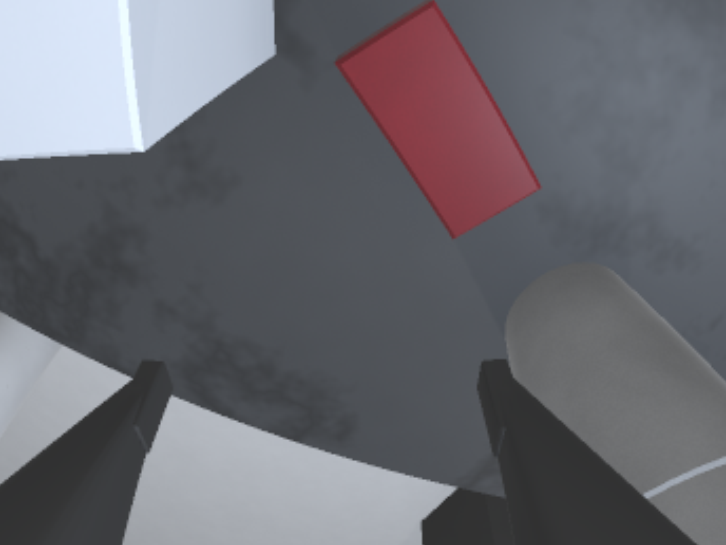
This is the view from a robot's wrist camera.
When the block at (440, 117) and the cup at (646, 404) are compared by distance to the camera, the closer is the cup.
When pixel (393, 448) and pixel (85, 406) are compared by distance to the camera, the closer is pixel (393, 448).
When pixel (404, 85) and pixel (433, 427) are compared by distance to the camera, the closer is pixel (404, 85).
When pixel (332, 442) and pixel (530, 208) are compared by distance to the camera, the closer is pixel (530, 208).
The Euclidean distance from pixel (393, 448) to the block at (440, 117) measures 15.1 centimetres.
